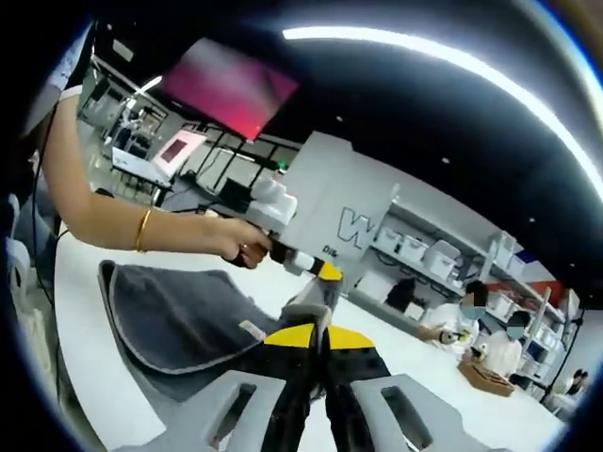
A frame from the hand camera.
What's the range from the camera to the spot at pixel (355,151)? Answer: 10.3 feet.
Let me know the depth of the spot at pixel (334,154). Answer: 10.0 feet.
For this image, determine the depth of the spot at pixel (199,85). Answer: 1.8 feet.
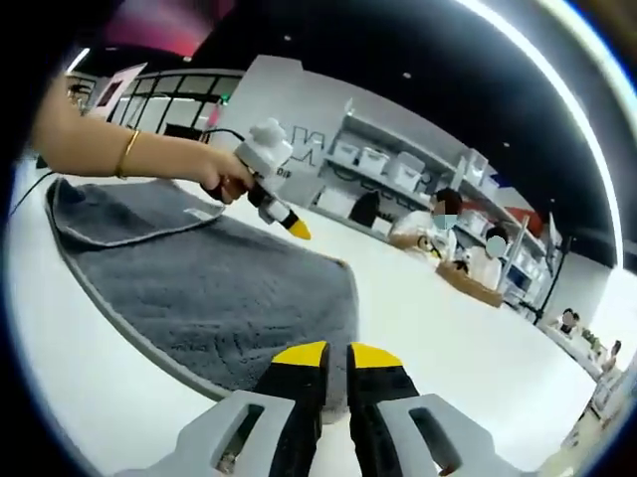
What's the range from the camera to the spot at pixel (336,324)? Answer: 0.6 feet.
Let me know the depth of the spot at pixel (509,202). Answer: 9.2 feet.
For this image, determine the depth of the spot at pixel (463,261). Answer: 3.9 feet.
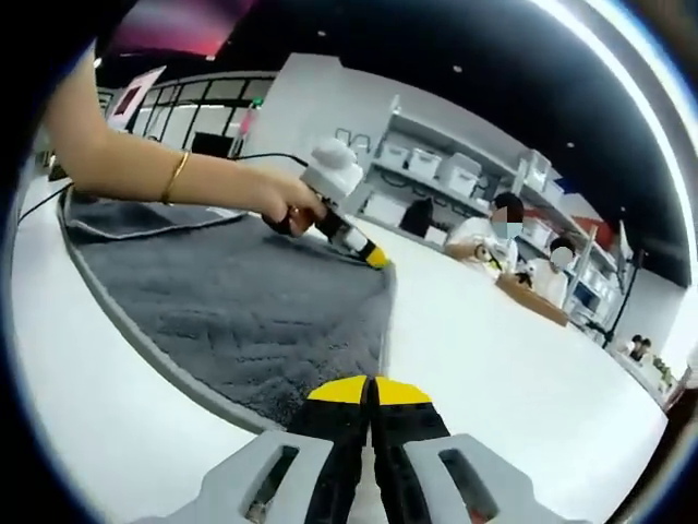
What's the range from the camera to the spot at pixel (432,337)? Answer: 0.7 feet.
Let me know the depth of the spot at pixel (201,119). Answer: 9.2 feet.
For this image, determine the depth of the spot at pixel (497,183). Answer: 8.2 feet.
